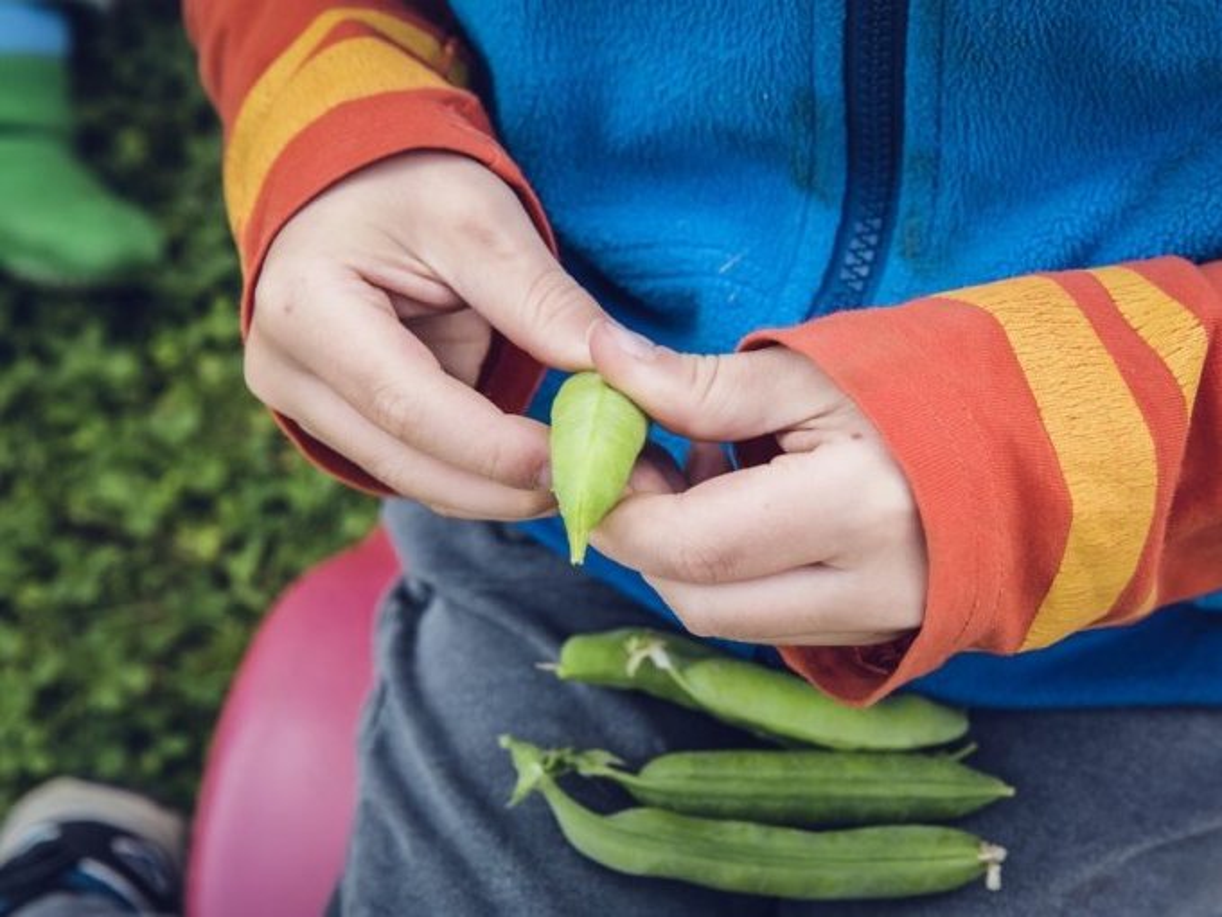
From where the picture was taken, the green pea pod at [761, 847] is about 35cm away.
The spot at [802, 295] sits 35cm from the camera.
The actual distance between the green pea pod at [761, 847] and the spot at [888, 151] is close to 12cm.
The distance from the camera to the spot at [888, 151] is 34cm.
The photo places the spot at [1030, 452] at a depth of 29cm.
